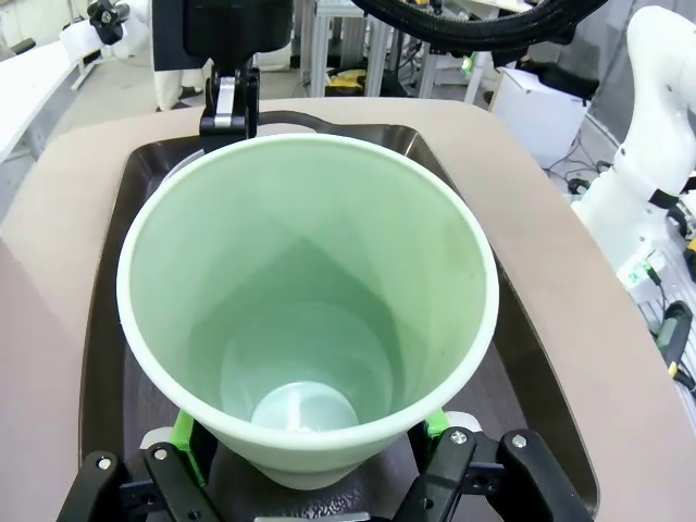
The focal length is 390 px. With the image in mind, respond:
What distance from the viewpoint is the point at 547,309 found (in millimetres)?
295

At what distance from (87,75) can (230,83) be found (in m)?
3.229

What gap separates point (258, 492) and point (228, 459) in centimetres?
2.6

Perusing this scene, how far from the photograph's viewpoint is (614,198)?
0.450 meters

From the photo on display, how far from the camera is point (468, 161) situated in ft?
1.369

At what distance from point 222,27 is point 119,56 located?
329.8 centimetres

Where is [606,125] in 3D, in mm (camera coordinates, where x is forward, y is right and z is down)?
(2523, 2156, -1168)

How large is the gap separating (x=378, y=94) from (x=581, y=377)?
178.9 centimetres

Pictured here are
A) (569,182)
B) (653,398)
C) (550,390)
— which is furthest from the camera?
(569,182)

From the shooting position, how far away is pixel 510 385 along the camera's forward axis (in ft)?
0.808

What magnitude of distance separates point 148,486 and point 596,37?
360.4cm

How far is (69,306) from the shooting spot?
258mm

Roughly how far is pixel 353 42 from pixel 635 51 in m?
1.752

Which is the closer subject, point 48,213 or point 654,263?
point 48,213

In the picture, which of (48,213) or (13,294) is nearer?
(13,294)

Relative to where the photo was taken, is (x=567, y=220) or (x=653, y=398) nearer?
(x=653, y=398)

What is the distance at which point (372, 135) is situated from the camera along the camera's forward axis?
0.389 meters

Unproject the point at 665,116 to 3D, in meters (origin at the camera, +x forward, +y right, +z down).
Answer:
(0.339, 0.403, -0.189)

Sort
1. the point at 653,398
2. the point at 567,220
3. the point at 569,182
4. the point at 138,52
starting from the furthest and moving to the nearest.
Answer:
the point at 138,52
the point at 569,182
the point at 567,220
the point at 653,398

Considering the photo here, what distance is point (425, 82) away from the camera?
1.757 m

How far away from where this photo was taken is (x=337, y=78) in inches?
71.50

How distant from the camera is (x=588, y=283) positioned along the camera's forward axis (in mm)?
318

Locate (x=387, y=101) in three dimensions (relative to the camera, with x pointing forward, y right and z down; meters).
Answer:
(0.493, 0.065, -0.226)
